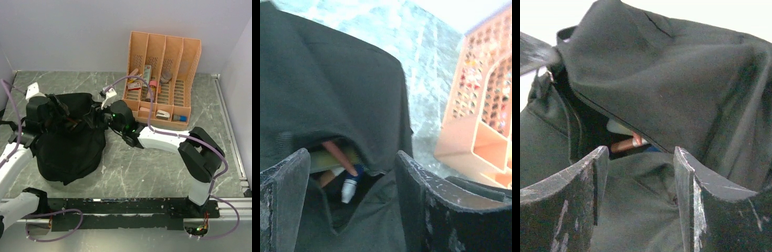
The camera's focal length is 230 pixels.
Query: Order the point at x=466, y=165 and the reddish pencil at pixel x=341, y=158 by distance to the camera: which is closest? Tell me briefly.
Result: It looks like the reddish pencil at pixel x=341, y=158 is nearer.
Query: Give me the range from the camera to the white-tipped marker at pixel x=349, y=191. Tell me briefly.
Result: Roughly 0.265 m.
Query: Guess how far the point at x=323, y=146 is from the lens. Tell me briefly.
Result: It's roughly 0.248 m from the lens.
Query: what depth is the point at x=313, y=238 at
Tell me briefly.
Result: The camera is 0.251 m from the point at x=313, y=238.
